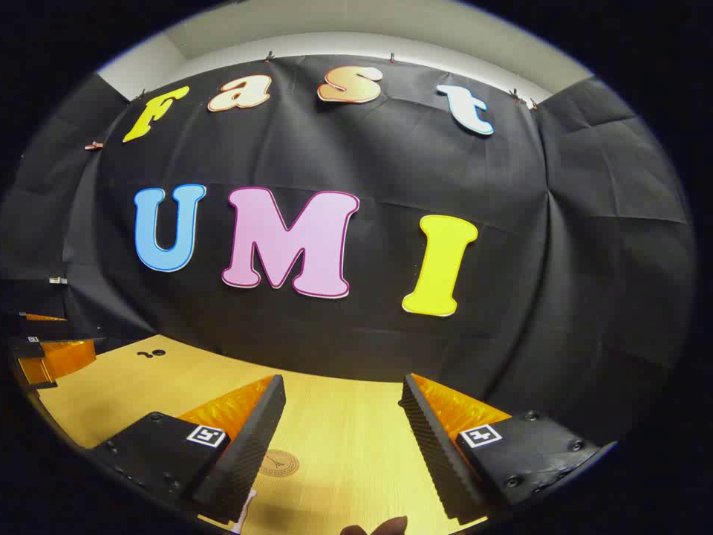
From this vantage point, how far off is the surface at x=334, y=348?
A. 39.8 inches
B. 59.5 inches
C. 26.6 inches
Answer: C. 26.6 inches
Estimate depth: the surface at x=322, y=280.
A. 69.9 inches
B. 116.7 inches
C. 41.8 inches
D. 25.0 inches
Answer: D. 25.0 inches
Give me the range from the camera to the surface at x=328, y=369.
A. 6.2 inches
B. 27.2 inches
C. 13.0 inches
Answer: B. 27.2 inches
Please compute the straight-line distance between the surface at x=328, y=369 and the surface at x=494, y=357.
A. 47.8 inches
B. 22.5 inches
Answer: B. 22.5 inches
